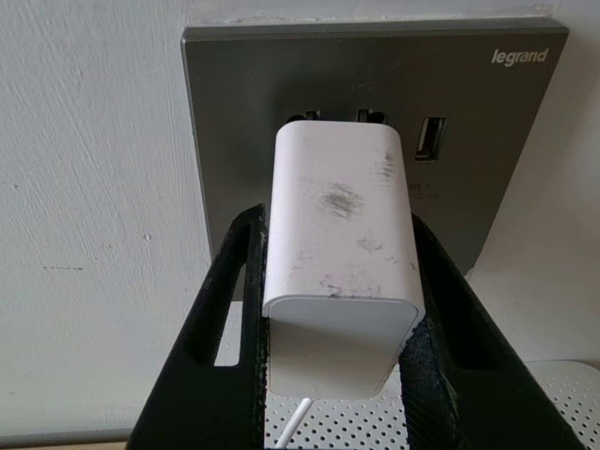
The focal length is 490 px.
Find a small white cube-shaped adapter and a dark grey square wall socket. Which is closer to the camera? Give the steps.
Small white cube-shaped adapter: pixel (345, 310), depth ≈ 8.5 cm
Dark grey square wall socket: pixel (444, 79), depth ≈ 11.3 cm
Compare the depths: 8.5 < 11.3
Closer: small white cube-shaped adapter
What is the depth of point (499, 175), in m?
0.134
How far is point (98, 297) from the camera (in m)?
0.176
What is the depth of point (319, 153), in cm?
10.0
